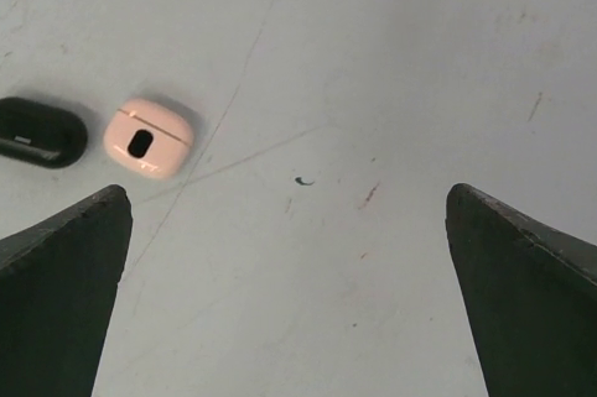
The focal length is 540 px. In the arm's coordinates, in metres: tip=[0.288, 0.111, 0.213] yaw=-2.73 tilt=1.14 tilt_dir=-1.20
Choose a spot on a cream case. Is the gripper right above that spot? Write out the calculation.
Cream case: at (148, 136)
Going straight down, the gripper lands at: (263, 237)
Error right in the picture ≈ -0.074 m
Error up in the picture ≈ 0.062 m
Picture right, in the arm's axes = (cos(yaw), sin(yaw)) = (cos(-2.73), sin(-2.73)) = (-0.916, -0.400)
Picture up, in the arm's axes = (-sin(yaw), cos(yaw)) = (0.400, -0.916)
Move = error right * picture right + error up * picture up = -0.074 * (-0.916, -0.400) + 0.062 * (0.400, -0.916) = (0.093, -0.027) m
New position = tip + move = (0.288, 0.111) + (0.093, -0.027) = (0.381, 0.084) m
Distance to move = sqrt(0.093^2 + (-0.027)^2) = 0.097 m
Lined up (within 0.02 m)? 0.097 >= 0.02, so no
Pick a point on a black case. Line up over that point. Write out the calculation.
Black case: at (32, 134)
Going straight down, the gripper lands at: (263, 237)
Error right in the picture ≈ -0.142 m
Error up in the picture ≈ 0.061 m
Picture right, in the arm's axes = (cos(yaw), sin(yaw)) = (cos(-2.73), sin(-2.73)) = (-0.916, -0.400)
Picture up, in the arm's axes = (-sin(yaw), cos(yaw)) = (0.400, -0.916)
Move = error right * picture right + error up * picture up = -0.142 * (-0.916, -0.400) + 0.061 * (0.400, -0.916) = (0.154, 0.001) m
New position = tip + move = (0.288, 0.111) + (0.154, 0.001) = (0.442, 0.112) m
Distance to move = sqrt(0.154^2 + 0.001^2) = 0.154 m
Lined up already (within 0.02 m)? 0.154 >= 0.02, so no
